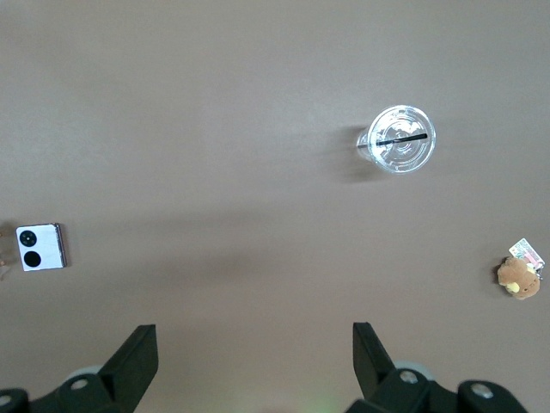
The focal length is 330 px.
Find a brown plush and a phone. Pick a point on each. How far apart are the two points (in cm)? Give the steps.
Brown plush: pixel (517, 278), depth ≈ 62.0 cm
Phone: pixel (41, 249), depth ≈ 61.3 cm
Gap in the image plane ≈ 89.4 cm
Depth gap = 62.0 - 61.3 = 0.7 cm
Total distance = √(gap in the image plane² + depth gap²) = √(89.4² + 0.7²) = 89.4 cm
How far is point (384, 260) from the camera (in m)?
0.643
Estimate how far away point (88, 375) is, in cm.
10.9
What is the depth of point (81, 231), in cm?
62.7
